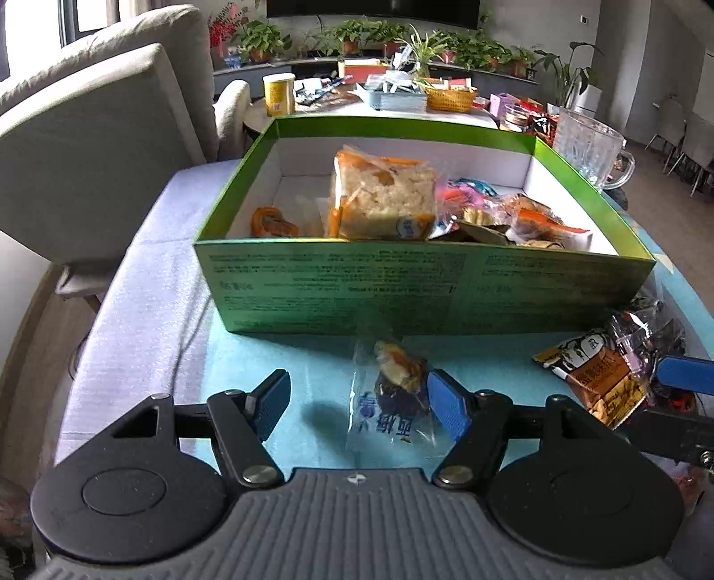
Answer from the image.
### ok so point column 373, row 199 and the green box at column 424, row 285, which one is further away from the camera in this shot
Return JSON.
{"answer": "green box at column 424, row 285"}

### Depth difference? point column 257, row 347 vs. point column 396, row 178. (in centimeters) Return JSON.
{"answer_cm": 5.1}

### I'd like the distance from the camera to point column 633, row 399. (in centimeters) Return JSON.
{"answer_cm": 13.9}

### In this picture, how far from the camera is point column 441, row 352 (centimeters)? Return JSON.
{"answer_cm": 18.9}

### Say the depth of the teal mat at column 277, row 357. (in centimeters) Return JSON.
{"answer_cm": 18.4}

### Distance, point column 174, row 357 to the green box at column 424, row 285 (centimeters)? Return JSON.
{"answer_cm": 15.2}

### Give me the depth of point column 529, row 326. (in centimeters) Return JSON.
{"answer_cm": 19.4}

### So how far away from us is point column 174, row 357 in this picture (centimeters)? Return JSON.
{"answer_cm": 18.0}

